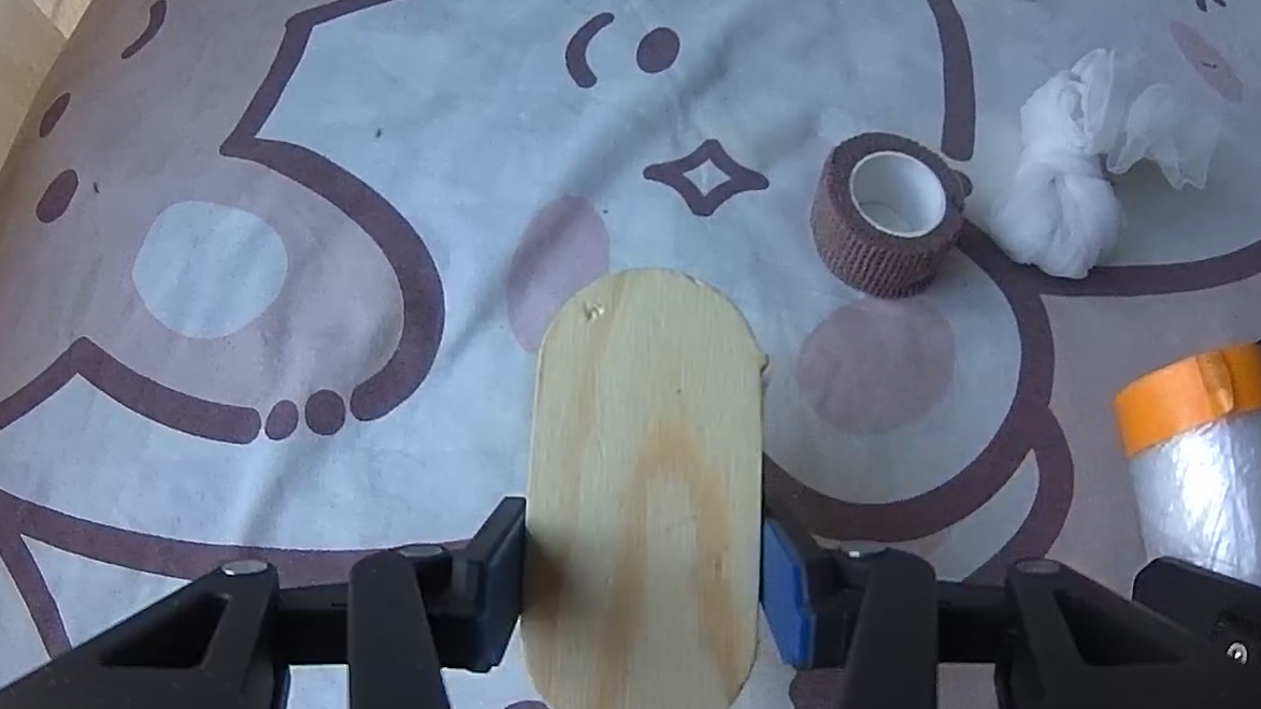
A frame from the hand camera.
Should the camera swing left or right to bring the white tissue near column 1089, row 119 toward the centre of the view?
right

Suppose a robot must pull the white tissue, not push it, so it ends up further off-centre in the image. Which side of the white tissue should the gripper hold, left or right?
right

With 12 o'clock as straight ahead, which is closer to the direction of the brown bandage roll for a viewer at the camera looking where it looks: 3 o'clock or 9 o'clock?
3 o'clock

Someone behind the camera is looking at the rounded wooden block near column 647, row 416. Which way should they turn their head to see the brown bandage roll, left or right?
right

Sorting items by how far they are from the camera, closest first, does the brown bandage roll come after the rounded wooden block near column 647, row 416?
yes

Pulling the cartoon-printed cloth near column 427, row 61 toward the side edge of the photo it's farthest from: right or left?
right

